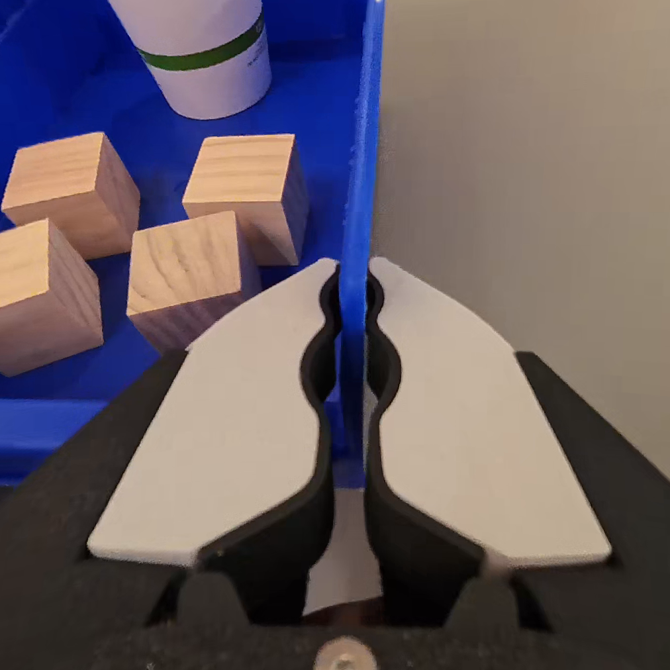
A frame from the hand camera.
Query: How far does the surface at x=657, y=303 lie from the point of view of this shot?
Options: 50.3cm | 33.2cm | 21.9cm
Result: 21.9cm
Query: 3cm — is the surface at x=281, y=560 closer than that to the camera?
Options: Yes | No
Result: No
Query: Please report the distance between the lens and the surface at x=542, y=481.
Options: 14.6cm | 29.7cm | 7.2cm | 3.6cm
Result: 7.2cm
